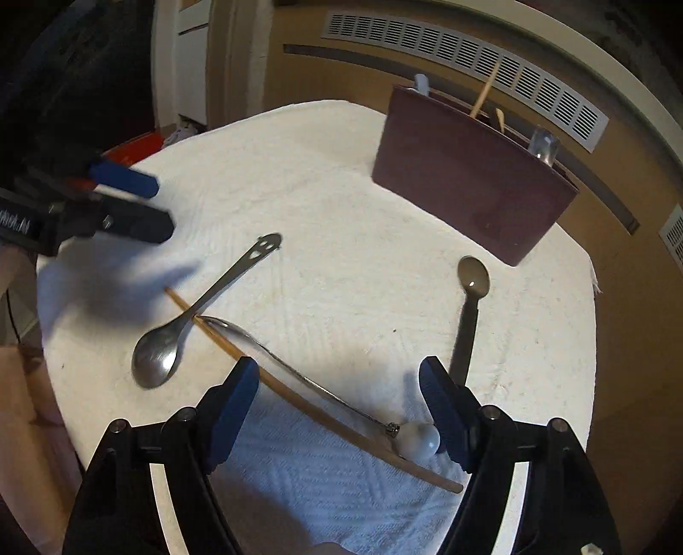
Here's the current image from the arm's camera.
From the lens, the dark spoon near x=469, y=298 is about 18.1 cm away.
In this image, the depth of the caddy near x=469, y=179 is roughly 19.2 cm.
Judging by eye, the thin metal stirrer near x=299, y=375 is 13.0 cm from the camera.
Along the camera's viewing axis, the chopstick near x=297, y=399 is 12.2 cm out.
